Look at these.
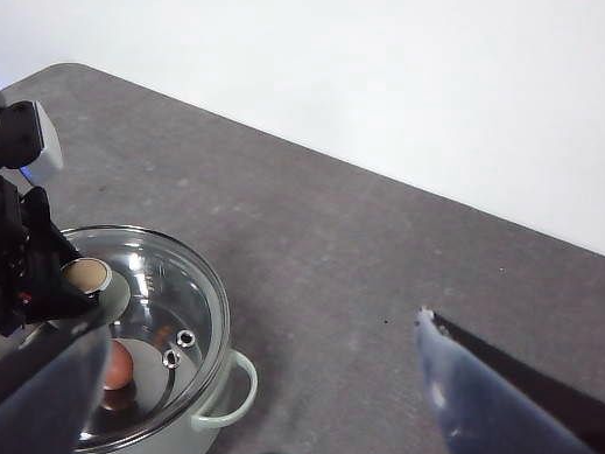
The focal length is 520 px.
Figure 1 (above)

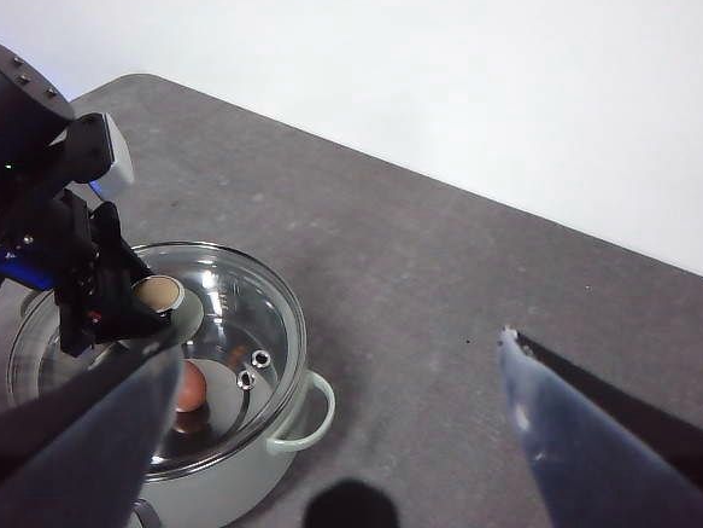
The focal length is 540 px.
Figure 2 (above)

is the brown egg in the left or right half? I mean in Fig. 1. Left
